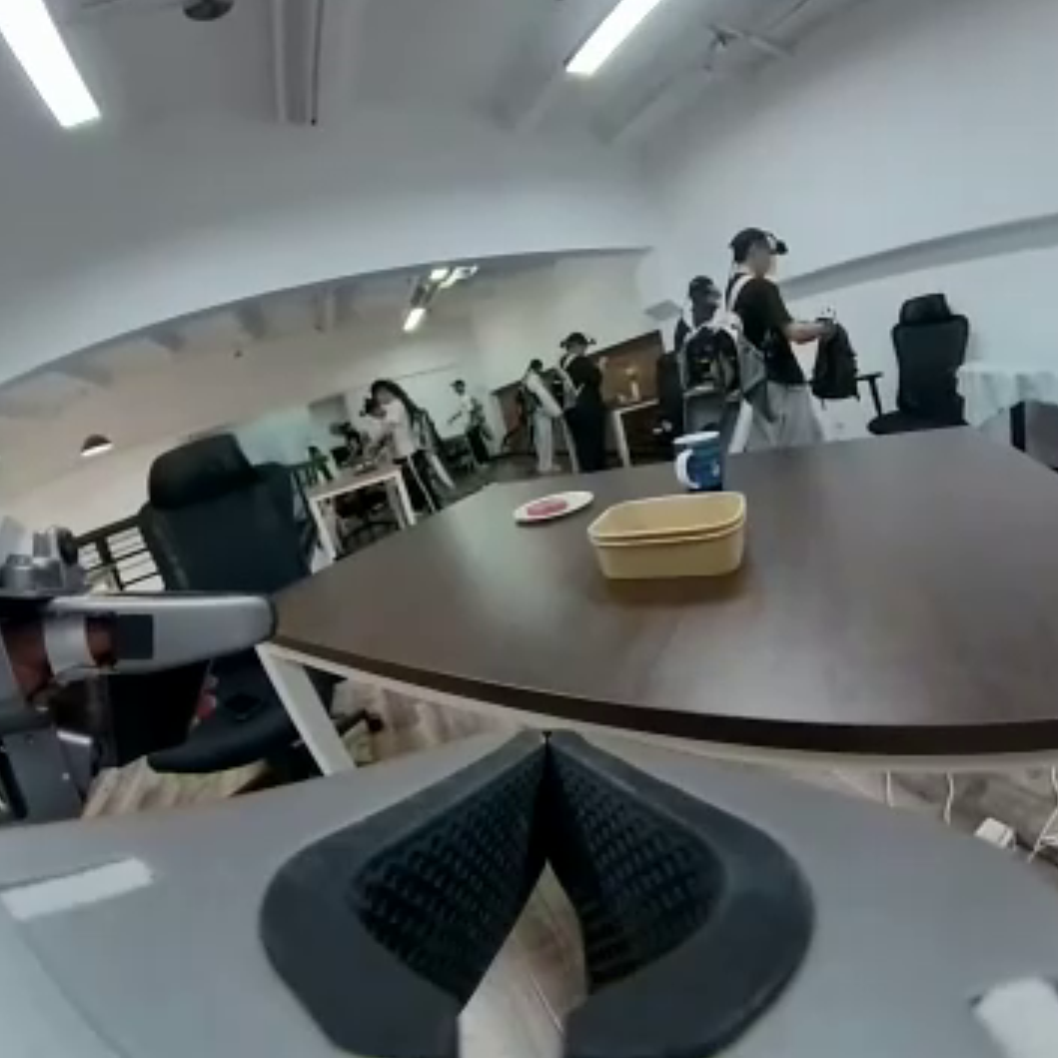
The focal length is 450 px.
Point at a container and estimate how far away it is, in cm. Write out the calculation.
Position in the image: (669, 537)
Edges: (592, 542), (744, 533)
Size in pixels = sqrt((744 - 592)^2 + (542 - 533)^2) = 152 px
Real size ≈ 16.4 cm
Depth = focal length * real size / size in pixels = 450 * 16.4 / 152 = 48.6 cm
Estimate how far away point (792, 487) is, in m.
0.661
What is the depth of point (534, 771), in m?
0.097
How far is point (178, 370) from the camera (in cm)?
374.3
